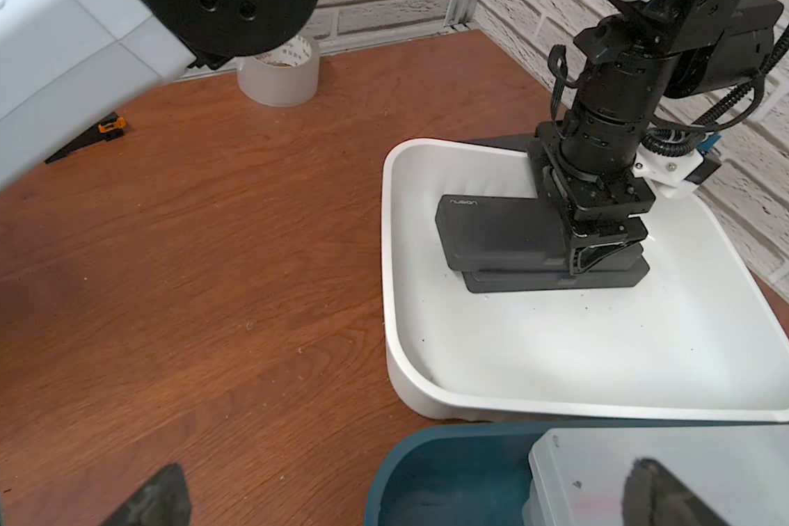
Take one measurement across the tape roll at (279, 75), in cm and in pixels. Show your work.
Real span ~ 9.6 cm
Edges: (243, 92), (320, 60)
Apparent span = sqrt((320 - 243)**2 + (92 - 60)**2) = 83 px
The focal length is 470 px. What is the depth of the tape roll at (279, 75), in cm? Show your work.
Distance from the camera = focal length * real span / apparent span = 470 * 9.6 / 83 = 54.4 cm
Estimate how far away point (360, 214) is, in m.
0.481
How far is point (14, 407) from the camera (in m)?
0.308
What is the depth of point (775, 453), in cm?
30.1
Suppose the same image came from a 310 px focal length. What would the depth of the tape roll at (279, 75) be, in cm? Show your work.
Distance from the camera = focal length * real span / apparent span = 310 * 9.6 / 83 = 35.9 cm
